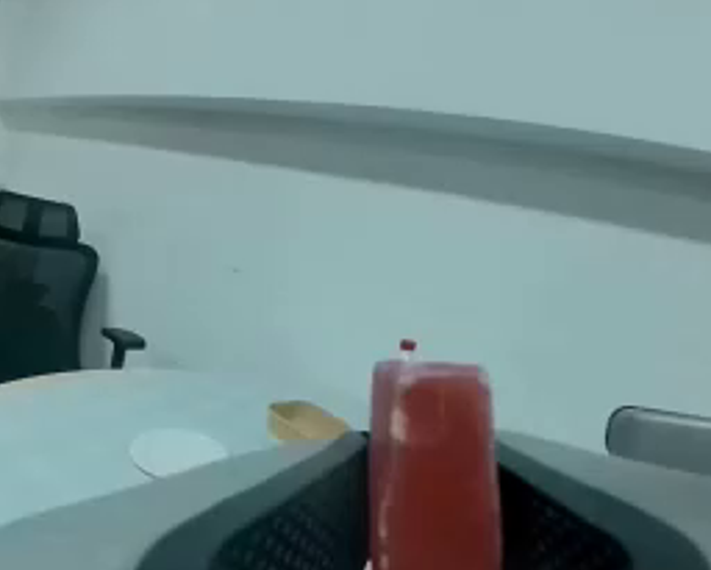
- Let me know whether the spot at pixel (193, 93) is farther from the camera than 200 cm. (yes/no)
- No.
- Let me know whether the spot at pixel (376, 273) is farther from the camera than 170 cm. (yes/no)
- No.
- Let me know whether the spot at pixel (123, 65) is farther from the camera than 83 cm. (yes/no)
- Yes.
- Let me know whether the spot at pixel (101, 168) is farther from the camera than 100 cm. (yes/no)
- Yes.
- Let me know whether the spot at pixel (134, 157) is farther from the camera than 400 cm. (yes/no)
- No.
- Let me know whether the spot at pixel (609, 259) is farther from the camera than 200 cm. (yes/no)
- No.
